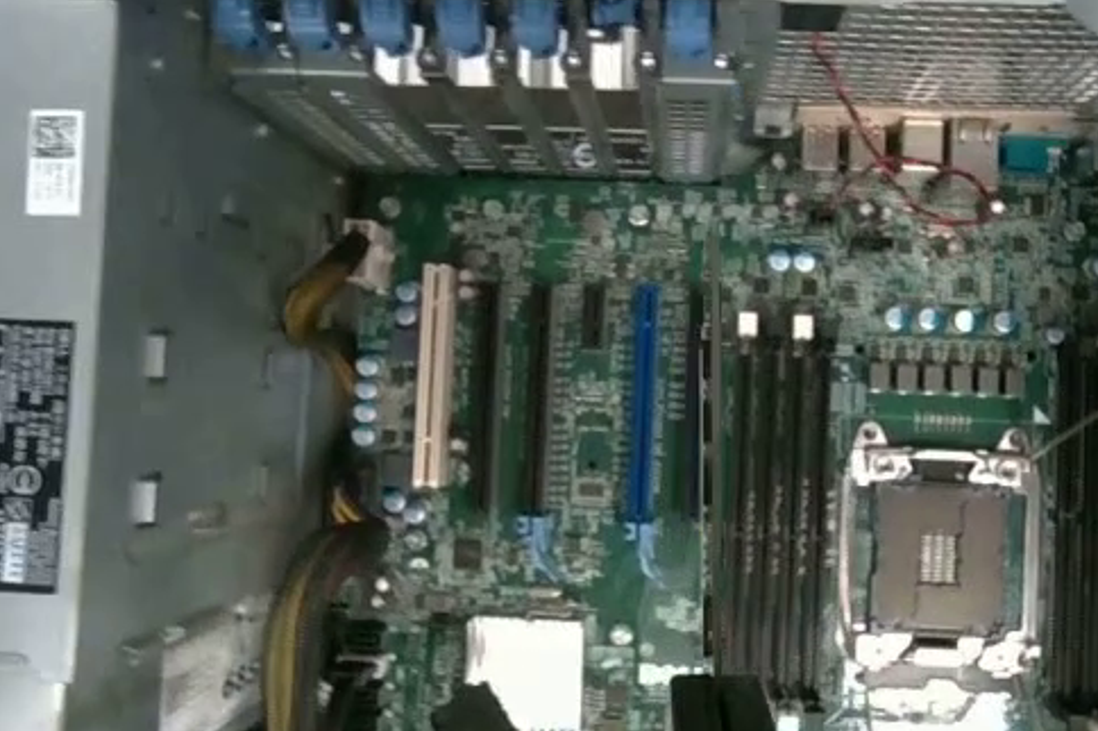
longest dimension the white label at (55, 130)
A rough figure will do. Answer in a sentence.
End to end, the white label at (55, 130) spans about 1 inch.

Would you say the white label at (55, 130) is wider than 1.2 inches? (yes/no)
No

